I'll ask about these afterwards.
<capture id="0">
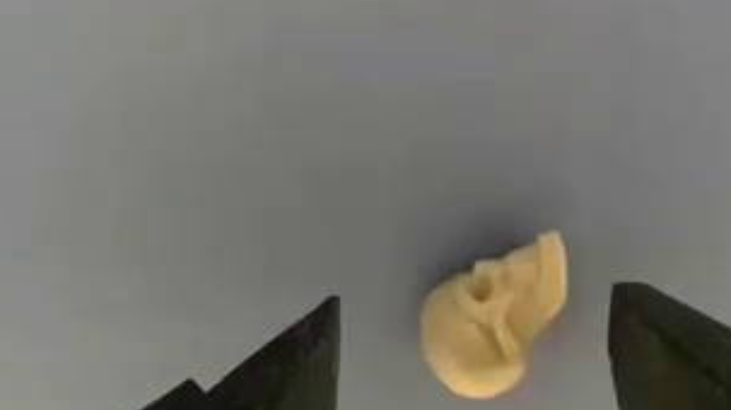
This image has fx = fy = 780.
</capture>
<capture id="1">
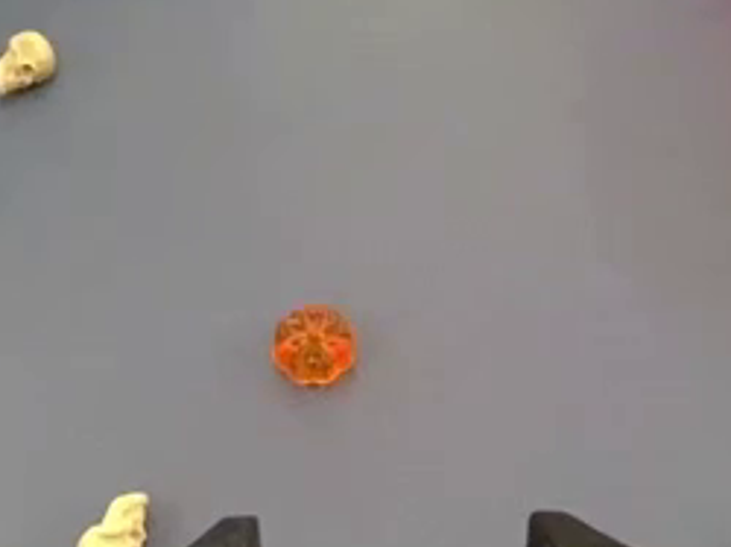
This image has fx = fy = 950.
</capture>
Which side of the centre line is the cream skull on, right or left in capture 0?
right
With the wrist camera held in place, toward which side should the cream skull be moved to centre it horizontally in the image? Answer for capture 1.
right
